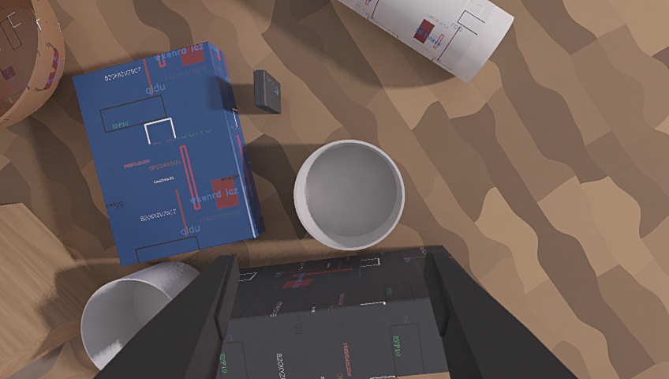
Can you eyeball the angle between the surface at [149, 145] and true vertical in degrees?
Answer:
90 deg.
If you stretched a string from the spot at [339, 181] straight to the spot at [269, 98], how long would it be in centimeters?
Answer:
8.4 cm.
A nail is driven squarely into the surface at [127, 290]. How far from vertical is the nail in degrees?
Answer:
87 deg.
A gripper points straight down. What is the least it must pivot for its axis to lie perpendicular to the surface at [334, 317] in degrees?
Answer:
0 deg.
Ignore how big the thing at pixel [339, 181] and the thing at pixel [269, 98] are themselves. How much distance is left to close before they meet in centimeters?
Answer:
4.5 cm.
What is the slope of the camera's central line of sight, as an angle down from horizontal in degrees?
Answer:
84 deg.
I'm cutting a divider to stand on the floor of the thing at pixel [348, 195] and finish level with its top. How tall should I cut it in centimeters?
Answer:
3.8 cm.
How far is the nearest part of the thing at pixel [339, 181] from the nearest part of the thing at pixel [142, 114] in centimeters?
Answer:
3.8 cm.
